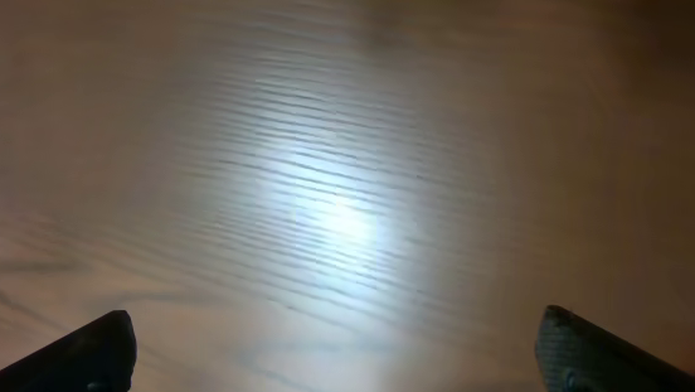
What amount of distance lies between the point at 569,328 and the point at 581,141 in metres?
0.10

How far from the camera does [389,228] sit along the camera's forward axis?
0.19 meters

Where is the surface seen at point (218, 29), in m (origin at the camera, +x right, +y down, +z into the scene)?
(-0.052, -0.067, 0.162)

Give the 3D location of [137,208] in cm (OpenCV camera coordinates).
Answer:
(-11.2, 0.7, 21.4)

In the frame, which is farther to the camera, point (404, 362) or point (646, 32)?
point (404, 362)

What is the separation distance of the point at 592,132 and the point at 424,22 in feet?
0.25

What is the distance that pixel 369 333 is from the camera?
222 mm

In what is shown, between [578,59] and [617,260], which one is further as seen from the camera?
[617,260]

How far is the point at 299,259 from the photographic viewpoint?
8.20 inches

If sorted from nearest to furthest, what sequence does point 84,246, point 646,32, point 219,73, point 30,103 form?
point 646,32, point 219,73, point 30,103, point 84,246

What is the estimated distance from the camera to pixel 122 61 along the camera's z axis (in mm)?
176

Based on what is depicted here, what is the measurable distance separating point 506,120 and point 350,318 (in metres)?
0.13

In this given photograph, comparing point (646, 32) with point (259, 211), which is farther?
point (259, 211)

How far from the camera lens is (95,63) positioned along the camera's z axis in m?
0.18

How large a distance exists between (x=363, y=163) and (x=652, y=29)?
11.0 cm

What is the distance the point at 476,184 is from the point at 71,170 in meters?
0.20

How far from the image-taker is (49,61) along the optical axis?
0.599 ft

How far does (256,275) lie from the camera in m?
0.22

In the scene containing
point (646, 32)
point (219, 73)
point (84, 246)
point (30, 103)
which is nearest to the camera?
point (646, 32)

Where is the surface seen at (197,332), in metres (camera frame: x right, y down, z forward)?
(-0.094, 0.085, 0.250)

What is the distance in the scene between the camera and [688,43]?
13.6cm

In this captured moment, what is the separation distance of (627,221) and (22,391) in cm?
19.6

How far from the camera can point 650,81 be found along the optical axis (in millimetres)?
143
